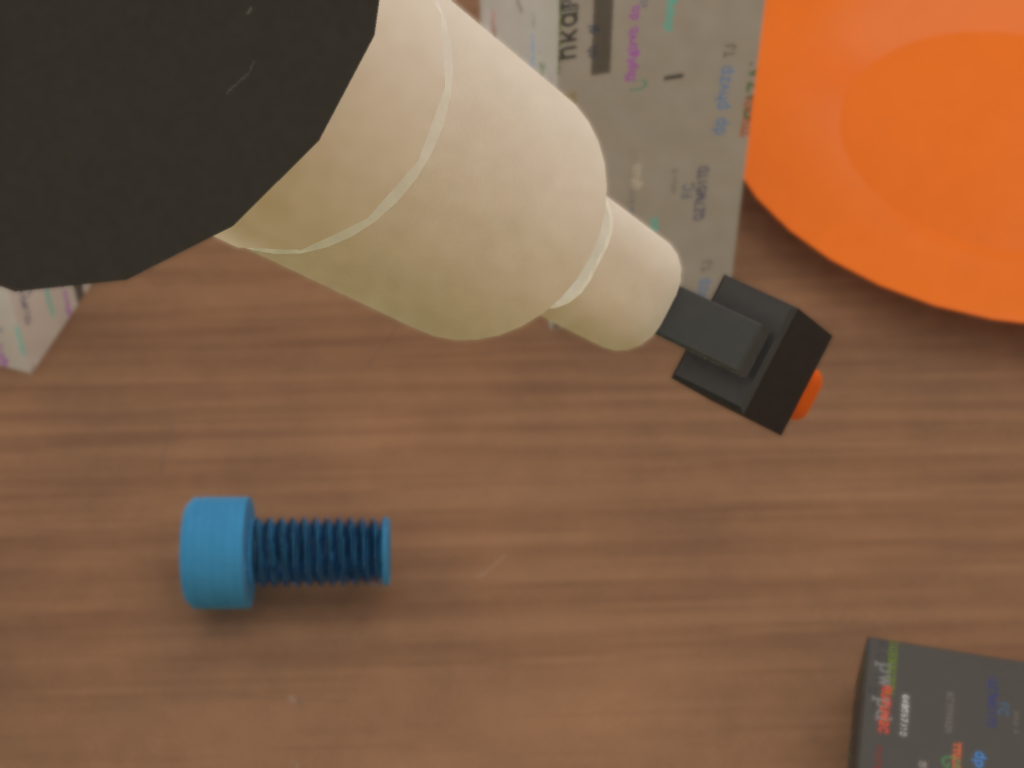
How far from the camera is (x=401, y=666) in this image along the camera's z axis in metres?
0.516

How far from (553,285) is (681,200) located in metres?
0.258

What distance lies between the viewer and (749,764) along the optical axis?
1.625ft

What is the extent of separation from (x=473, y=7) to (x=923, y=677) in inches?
13.47

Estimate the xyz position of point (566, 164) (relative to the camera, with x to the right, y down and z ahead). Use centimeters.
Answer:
(0.9, -3.6, 31.1)

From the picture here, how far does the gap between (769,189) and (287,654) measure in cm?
22.9

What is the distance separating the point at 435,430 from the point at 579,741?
0.117m

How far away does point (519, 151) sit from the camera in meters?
0.295

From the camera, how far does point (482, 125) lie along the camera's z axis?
283 millimetres

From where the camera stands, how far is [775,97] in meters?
0.662

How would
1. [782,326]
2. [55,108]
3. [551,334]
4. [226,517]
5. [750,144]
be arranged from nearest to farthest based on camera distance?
[55,108], [782,326], [226,517], [551,334], [750,144]

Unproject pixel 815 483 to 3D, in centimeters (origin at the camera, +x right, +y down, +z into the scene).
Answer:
(9.0, 3.0, 55.9)

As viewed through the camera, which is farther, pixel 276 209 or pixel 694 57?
pixel 694 57

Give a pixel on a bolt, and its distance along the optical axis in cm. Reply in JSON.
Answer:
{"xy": [272, 552], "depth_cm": 51.6}

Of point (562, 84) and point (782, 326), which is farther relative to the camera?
point (562, 84)

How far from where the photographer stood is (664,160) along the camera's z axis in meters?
0.559

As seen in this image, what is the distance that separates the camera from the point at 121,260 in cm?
22.0

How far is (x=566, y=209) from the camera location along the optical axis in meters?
0.313
